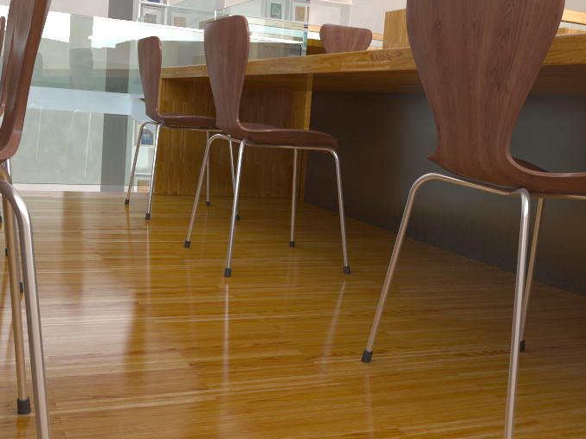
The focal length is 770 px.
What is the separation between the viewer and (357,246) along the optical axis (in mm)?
2673

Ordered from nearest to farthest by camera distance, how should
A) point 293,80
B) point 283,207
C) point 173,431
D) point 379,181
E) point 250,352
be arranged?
point 173,431 → point 250,352 → point 293,80 → point 379,181 → point 283,207

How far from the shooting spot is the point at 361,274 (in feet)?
7.26

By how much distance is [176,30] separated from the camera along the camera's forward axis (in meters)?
3.70

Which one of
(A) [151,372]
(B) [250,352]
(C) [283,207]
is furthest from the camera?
(C) [283,207]

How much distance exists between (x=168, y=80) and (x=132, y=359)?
2.50 metres

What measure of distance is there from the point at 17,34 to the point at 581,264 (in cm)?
169

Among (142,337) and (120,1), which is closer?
(142,337)

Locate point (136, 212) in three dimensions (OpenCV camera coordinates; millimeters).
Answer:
(-628, -30, 3105)

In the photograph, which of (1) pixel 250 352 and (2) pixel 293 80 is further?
(2) pixel 293 80

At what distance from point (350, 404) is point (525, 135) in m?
1.41

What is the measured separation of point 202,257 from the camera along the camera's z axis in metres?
2.30

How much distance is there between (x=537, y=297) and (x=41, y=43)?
8.04 ft

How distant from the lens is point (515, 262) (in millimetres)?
2385

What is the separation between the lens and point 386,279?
4.56 ft

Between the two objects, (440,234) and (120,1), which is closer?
(440,234)

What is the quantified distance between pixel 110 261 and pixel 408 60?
1027mm

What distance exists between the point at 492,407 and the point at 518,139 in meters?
1.31

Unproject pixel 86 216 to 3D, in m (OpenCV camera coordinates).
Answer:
(-0.77, -0.01, 2.90)

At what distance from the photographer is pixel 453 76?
1.20 m

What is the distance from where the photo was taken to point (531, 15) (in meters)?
1.03

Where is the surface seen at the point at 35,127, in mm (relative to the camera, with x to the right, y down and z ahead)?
(-1156, -414, 3475)

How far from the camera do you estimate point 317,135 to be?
2.13 metres
